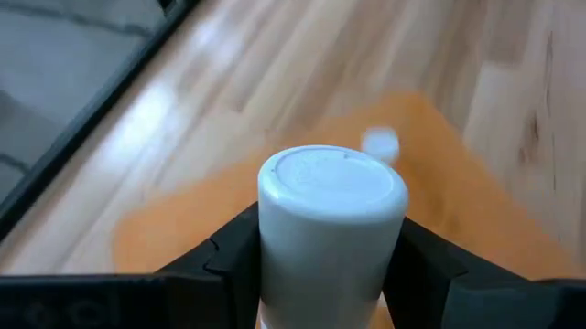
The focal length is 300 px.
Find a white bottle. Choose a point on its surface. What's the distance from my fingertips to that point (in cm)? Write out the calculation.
Where the fingertips would meet: at (322, 218), depth ≈ 11.0 cm
White bottle: at (332, 192), depth ≈ 7.4 cm
Forward = object depth − fingertip depth = 7.4 − 11.0 = -3.6 cm
Right of the fingertips ≈ -0.1 cm
Down from the fingertips ≈ -1.3 cm
Distance = √(forward² + right² + down²) = √((-3.6)² + (-0.1)² + (-1.3)²) = 3.8 cm
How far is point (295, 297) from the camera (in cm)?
7.9
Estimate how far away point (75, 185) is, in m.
0.35
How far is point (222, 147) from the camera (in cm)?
33.0
